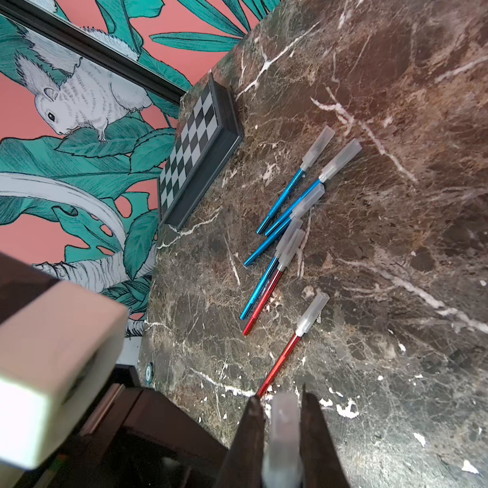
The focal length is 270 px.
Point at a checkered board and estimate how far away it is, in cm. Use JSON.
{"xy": [210, 138], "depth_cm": 42.2}
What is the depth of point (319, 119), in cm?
30.1
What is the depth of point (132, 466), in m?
0.13
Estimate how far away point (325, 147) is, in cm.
28.8
